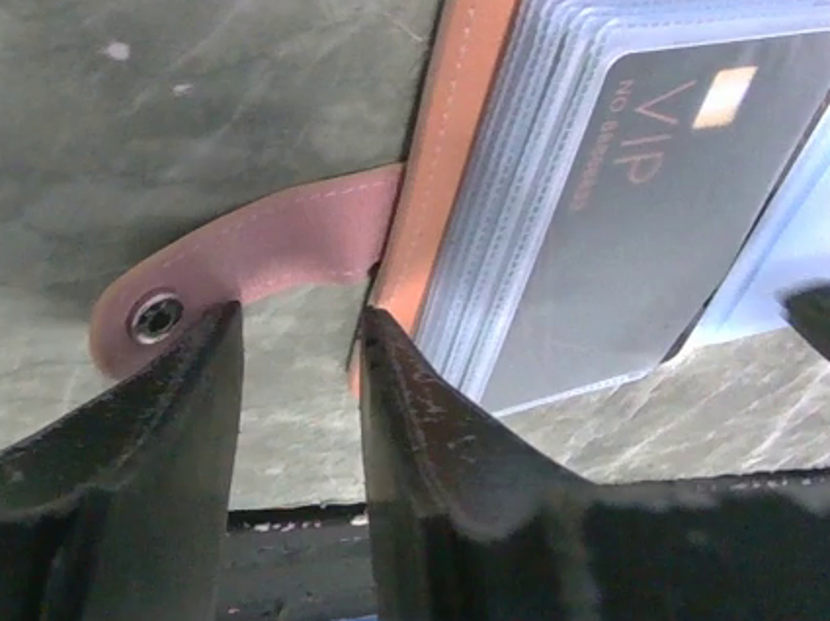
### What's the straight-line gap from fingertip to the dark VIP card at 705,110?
0.076 metres

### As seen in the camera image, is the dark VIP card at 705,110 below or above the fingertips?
above

